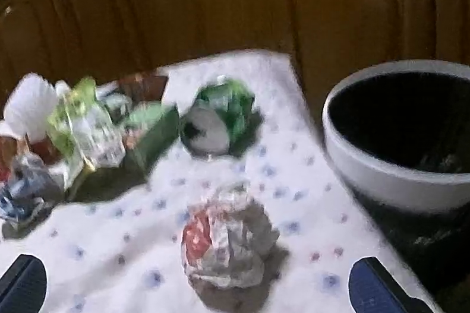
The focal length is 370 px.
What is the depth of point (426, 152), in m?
0.368
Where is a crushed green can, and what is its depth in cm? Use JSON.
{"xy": [218, 119], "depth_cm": 31.9}
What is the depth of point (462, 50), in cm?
52.7
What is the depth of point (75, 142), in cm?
34.8
